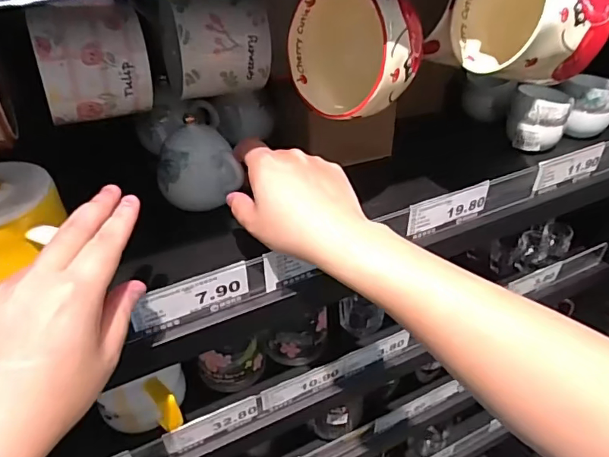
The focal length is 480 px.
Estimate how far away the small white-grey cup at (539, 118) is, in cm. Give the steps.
Edges: (548, 86), (526, 151)
Real size ≈ 7.8 cm
Size in pixels = sqrt((548 - 526)^2 + (151 - 86)^2) = 69 px
Distance = focal length * real size / size in pixels = 480 * 7.8 / 69 = 54.3 cm
